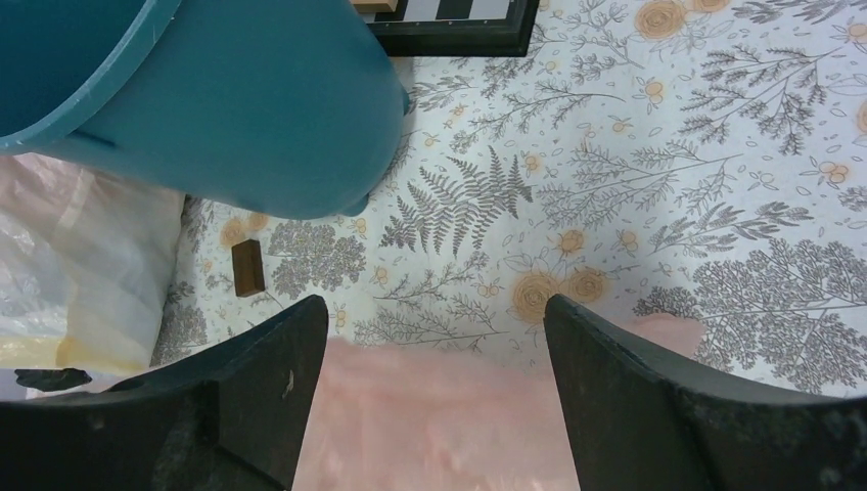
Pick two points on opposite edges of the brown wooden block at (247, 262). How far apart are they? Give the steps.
Real size ≈ 6.1 cm
Opposite edges: (245, 242), (251, 295)
Size in the image = √((251 − 245)² + (295 − 242)²) = 53 px
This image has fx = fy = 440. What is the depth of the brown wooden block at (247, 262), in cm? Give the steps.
Depth = focal length × real size ÷ size in the image = 440 × 6.1 ÷ 53 = 50.6 cm
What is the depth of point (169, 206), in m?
0.51
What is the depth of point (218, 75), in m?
0.24
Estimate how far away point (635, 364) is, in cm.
8.5
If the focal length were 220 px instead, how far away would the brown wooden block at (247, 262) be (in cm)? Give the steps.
Depth = focal length × real size ÷ size in the image = 220 × 6.1 ÷ 53 = 25.3 cm
